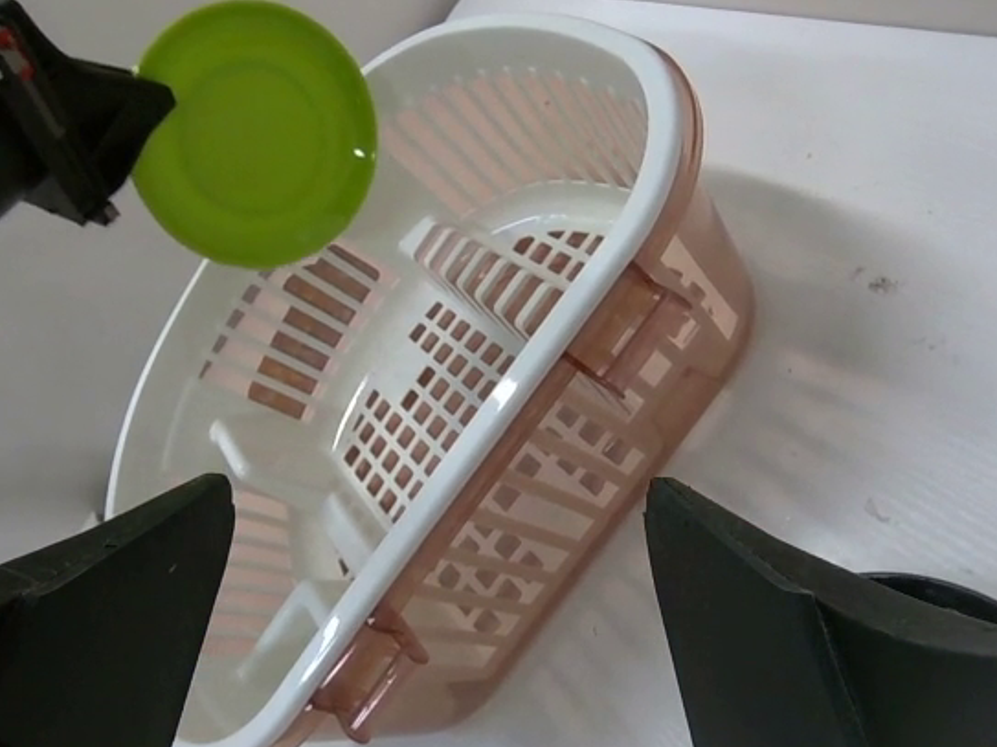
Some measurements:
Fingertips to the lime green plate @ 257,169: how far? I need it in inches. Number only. 13.9
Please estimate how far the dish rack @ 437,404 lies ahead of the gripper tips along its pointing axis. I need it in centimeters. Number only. 25.5
